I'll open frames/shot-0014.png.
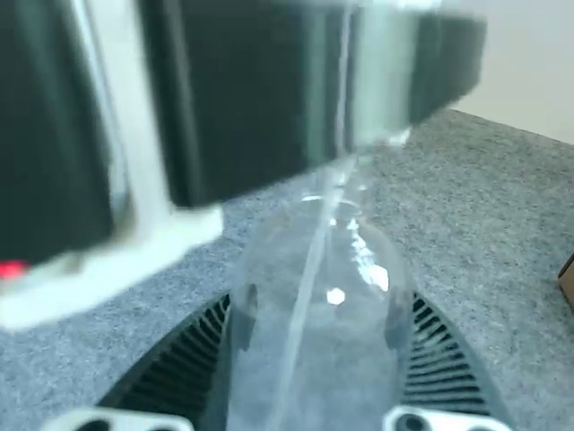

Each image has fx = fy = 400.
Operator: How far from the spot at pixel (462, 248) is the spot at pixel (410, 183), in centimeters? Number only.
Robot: 7.5
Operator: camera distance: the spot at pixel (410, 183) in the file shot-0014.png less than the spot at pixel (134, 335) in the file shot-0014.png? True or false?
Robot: false
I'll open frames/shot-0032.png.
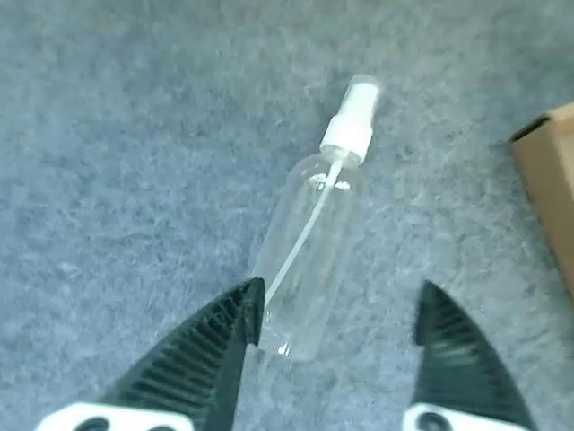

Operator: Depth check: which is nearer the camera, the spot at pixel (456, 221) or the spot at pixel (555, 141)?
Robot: spot at pixel (555, 141)
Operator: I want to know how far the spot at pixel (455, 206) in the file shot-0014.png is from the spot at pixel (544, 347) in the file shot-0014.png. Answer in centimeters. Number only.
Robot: 11.9
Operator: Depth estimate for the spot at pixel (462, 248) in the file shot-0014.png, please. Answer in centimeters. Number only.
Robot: 27.7
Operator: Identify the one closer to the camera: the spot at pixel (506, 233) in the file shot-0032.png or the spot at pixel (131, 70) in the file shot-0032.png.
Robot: spot at pixel (506, 233) in the file shot-0032.png
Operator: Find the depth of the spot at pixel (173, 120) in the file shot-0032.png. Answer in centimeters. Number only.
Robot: 23.3
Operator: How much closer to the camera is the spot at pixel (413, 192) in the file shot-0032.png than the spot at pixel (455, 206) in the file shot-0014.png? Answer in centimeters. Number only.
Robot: 9.6
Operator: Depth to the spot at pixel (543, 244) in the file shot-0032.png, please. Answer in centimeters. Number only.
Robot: 20.3
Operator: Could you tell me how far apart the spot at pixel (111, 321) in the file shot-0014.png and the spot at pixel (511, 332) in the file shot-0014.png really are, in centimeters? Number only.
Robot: 22.3
